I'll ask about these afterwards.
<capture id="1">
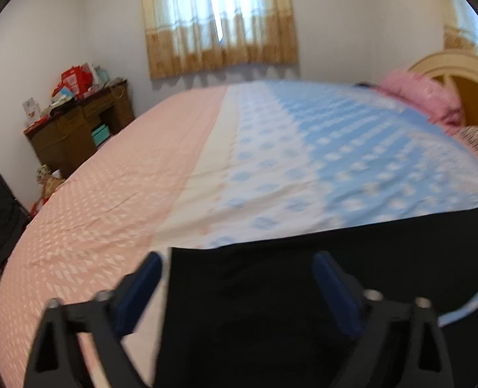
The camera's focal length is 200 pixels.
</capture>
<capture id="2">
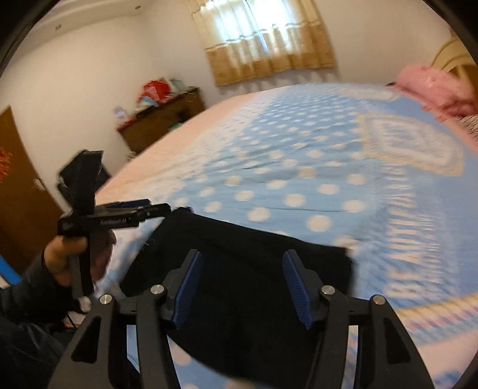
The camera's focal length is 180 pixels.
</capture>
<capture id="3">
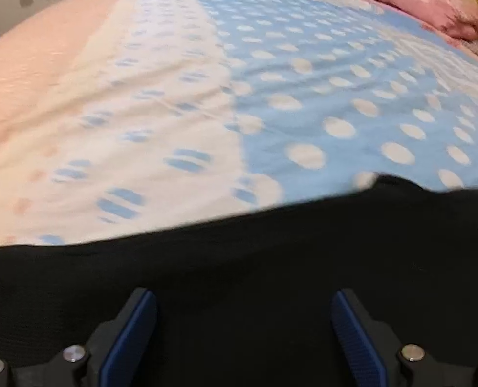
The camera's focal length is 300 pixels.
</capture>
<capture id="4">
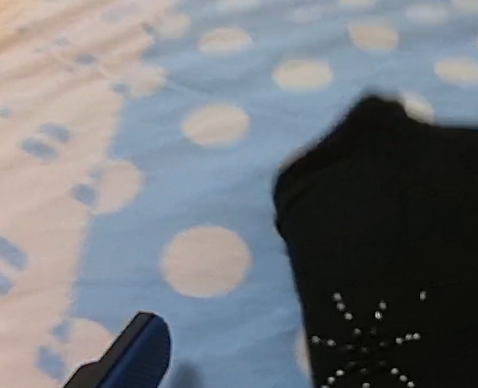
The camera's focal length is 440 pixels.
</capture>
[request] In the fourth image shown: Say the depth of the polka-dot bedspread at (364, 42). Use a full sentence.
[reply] The camera depth at the polka-dot bedspread at (364, 42) is 24.6 cm.
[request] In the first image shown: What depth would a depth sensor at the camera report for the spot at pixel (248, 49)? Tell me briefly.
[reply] The spot at pixel (248, 49) sits 162.0 cm from the camera.
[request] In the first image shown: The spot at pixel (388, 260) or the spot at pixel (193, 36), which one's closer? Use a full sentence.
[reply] Of the spot at pixel (193, 36) and the spot at pixel (388, 260), the shallower in depth is the spot at pixel (388, 260).
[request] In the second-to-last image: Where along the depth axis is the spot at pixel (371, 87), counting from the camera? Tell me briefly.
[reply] The spot at pixel (371, 87) sits 33.2 cm from the camera.
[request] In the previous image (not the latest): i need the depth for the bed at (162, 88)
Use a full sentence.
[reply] Seen from the camera, the bed at (162, 88) lies at a depth of 28.6 cm.
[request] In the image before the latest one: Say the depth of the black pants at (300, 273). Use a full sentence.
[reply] In camera coordinates, the black pants at (300, 273) have a depth of 13.6 cm.
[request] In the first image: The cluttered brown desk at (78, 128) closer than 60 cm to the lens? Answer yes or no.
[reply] No.
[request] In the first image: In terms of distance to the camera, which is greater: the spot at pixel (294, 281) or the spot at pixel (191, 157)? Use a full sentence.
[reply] Of the spot at pixel (294, 281) and the spot at pixel (191, 157), the more remote from the camera is the spot at pixel (191, 157).
